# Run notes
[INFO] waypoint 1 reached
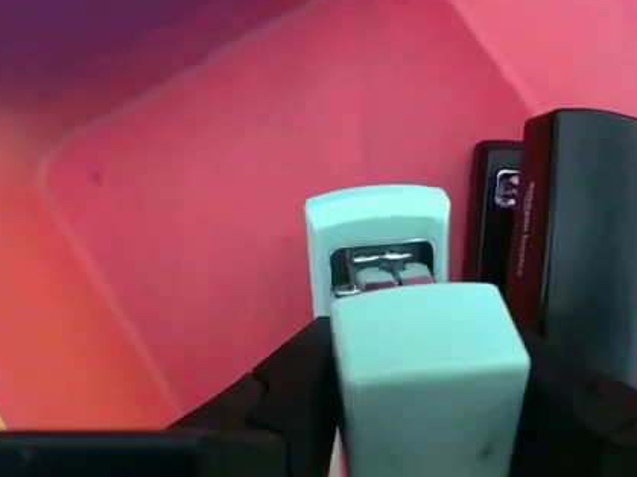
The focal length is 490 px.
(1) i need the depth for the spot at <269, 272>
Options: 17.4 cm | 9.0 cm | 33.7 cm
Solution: 17.4 cm
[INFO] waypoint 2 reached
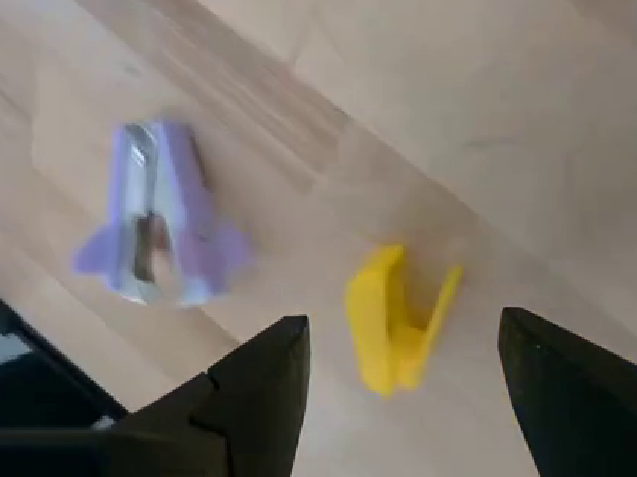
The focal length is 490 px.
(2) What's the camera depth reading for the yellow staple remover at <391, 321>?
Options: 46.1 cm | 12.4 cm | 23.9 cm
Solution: 12.4 cm
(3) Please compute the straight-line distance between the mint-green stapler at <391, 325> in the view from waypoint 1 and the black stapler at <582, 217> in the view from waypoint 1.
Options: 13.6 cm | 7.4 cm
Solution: 7.4 cm
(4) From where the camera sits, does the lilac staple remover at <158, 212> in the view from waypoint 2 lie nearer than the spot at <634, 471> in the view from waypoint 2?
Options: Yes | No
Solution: No
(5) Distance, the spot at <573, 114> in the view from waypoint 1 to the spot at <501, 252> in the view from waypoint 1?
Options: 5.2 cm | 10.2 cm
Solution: 5.2 cm
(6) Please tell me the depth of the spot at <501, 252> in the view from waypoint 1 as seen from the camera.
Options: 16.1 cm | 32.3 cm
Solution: 16.1 cm
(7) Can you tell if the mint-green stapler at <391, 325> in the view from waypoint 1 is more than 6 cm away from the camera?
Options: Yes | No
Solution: Yes
